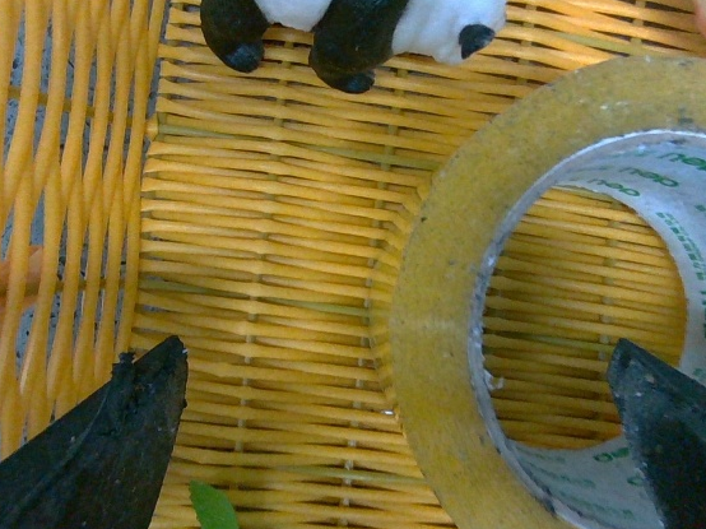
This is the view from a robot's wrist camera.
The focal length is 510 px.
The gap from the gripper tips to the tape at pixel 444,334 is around 1.3 centimeters.
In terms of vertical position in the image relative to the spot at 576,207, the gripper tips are further down.
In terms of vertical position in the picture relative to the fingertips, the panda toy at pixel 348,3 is further up.
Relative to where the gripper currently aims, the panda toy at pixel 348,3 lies 1.0 centimeters to the left and 6.1 centimeters up.
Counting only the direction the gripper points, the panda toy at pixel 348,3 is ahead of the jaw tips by 4.1 centimeters.
